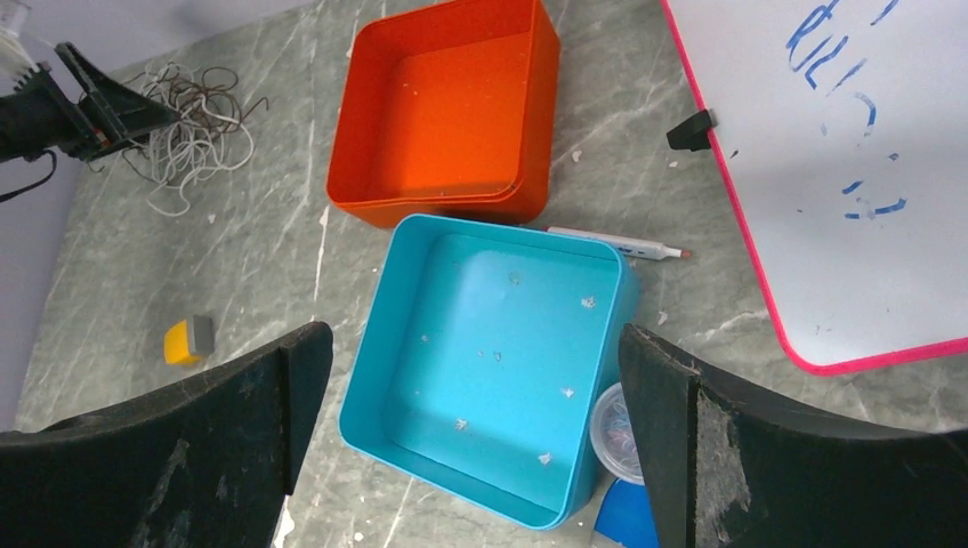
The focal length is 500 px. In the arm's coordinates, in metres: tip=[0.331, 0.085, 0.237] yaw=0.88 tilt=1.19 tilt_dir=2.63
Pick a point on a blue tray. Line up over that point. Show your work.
Blue tray: at (506, 301)
Where the gripper would land: (599, 375)
Error right in the image ≈ -0.083 m
Error up in the image ≈ 0.063 m
Image right, in the arm's axes = (cos(yaw), sin(yaw)) = (cos(0.88), sin(0.88)) = (0.637, 0.771)
Image up, in the arm's axes = (-sin(yaw), cos(yaw)) = (-0.771, 0.637)
Move = error right × image right + error up × image up = -0.083 × (0.637, 0.771) + 0.063 × (-0.771, 0.637) = (-0.101, -0.024) m
Goal = tip + move = (0.331, 0.085) + (-0.101, -0.024) = (0.230, 0.061) m
Length of the move = √((-0.101)² + (-0.024)²) = 0.104 m
Already lined up (within 0.02 m)? 0.104 ≥ 0.02, so no
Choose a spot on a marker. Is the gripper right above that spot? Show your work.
Marker: at (643, 246)
Where the gripper would land: (599, 375)
Error right in the image ≈ 0.026 m
Error up in the image ≈ 0.092 m
Image right, in the arm's axes = (cos(yaw), sin(yaw)) = (cos(0.88), sin(0.88)) = (0.637, 0.771)
Image up, in the arm's axes = (-sin(yaw), cos(yaw)) = (-0.771, 0.637)
Move = error right × image right + error up × image up = 0.026 × (0.637, 0.771) + 0.092 × (-0.771, 0.637) = (-0.054, 0.079) m
Goal = tip + move = (0.331, 0.085) + (-0.054, 0.079) = (0.277, 0.164) m
Length of the move = √((-0.054)² + 0.079²) = 0.096 m
Lined up (within 0.02 m)? 0.096 ≥ 0.02, so no
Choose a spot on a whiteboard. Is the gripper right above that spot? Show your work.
Whiteboard: at (828, 80)
Where the gripper would land: (599, 375)
Error right in the image ≈ 0.134 m
Error up in the image ≈ 0.139 m
Image right, in the arm's axes = (cos(yaw), sin(yaw)) = (cos(0.88), sin(0.88)) = (0.637, 0.771)
Image up, in the arm's axes = (-sin(yaw), cos(yaw)) = (-0.771, 0.637)
Move = error right × image right + error up × image up = 0.134 × (0.637, 0.771) + 0.139 × (-0.771, 0.637) = (-0.022, 0.192) m
Goal = tip + move = (0.331, 0.085) + (-0.022, 0.192) = (0.309, 0.277) m
Length of the move = √((-0.022)² + 0.192²) = 0.193 m
Lined up (within 0.02 m)? 0.193 ≥ 0.02, so no
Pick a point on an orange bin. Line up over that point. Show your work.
Orange bin: at (442, 145)
Where the gripper would land: (599, 375)
Error right in the image ≈ -0.145 m
Error up in the image ≈ 0.216 m
Image right, in the arm's axes = (cos(yaw), sin(yaw)) = (cos(0.88), sin(0.88)) = (0.637, 0.771)
Image up, in the arm's axes = (-sin(yaw), cos(yaw)) = (-0.771, 0.637)
Move = error right × image right + error up × image up = -0.145 × (0.637, 0.771) + 0.216 × (-0.771, 0.637) = (-0.259, 0.026) m
Goal = tip + move = (0.331, 0.085) + (-0.259, 0.026) = (0.072, 0.111) m
Length of the move = √((-0.259)² + 0.026²) = 0.260 m
Already lined up (within 0.02 m)? 0.260 ≥ 0.02, so no
